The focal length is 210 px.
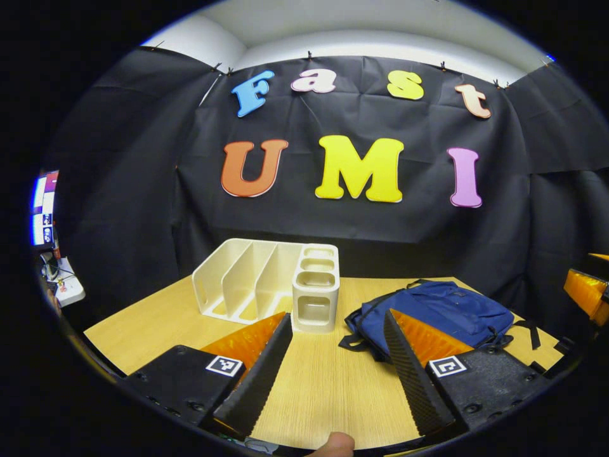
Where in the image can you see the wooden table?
[319,387]

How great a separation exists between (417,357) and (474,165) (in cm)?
90.3

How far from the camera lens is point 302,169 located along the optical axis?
0.811 meters

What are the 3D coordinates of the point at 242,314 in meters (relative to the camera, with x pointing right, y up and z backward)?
(-0.168, -0.242, -0.452)

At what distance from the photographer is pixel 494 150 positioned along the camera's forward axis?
50.3cm

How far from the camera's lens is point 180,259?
91.0cm

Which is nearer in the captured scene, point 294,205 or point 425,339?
point 425,339

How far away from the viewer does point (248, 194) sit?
2.759ft

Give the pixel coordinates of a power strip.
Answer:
(68,289)

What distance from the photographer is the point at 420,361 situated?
0.063 meters

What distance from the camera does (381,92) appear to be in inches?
27.43

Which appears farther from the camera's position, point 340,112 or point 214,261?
point 340,112

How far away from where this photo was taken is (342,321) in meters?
0.447

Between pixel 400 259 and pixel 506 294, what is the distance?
0.523 meters

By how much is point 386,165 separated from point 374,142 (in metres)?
0.130

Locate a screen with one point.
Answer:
(43,209)

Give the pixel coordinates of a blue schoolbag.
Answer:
(446,307)

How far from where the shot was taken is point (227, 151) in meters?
0.849

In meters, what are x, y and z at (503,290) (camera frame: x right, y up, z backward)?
(0.775, -0.289, -0.464)

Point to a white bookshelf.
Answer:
(255,282)

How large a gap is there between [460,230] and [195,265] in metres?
1.262

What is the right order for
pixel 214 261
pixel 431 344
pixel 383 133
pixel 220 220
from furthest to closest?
1. pixel 220 220
2. pixel 383 133
3. pixel 214 261
4. pixel 431 344
